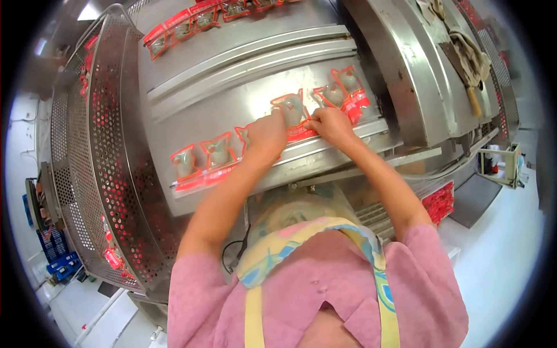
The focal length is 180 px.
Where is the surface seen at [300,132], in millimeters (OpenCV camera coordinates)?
(49, -87, 415)

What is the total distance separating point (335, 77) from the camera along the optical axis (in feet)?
1.284

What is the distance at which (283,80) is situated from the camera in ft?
1.357

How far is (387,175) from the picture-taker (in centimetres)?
29.2

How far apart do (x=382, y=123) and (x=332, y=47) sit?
0.771 feet

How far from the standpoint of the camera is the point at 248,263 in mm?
251

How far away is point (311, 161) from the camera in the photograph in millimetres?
443

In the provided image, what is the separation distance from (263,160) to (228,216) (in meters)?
0.113

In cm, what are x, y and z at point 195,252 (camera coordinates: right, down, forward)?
(-12.1, 12.1, 21.8)

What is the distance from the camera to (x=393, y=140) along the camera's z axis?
42.7cm

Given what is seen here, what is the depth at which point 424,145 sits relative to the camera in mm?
298

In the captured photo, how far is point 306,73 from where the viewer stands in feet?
1.338

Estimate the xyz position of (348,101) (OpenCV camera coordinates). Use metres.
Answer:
(0.152, -0.150, 0.351)

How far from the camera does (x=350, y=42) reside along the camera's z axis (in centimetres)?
36.1
